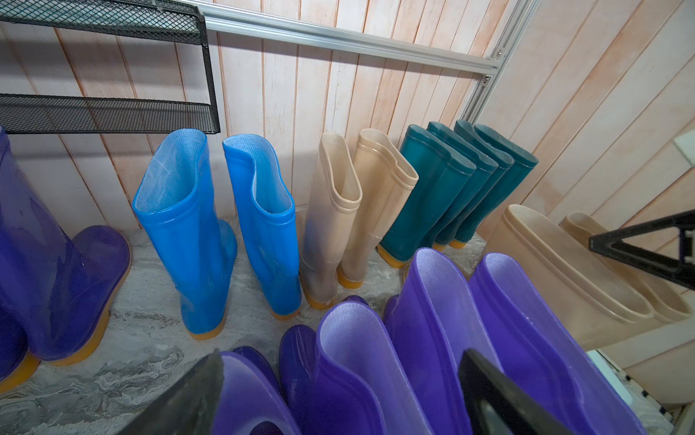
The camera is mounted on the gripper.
Q: Hey, is the bright blue boot at 264,227 within 10 cm of your fingertips right now? Write 1 for yes and 0 for no.
A: 0
Q: Checking alignment with the purple rain boot at 61,277: does the arm go left or right?
A: left
Q: From where this photo was taken, how far away is the purple rain boot at 61,277? Measure in cm.
A: 31.3
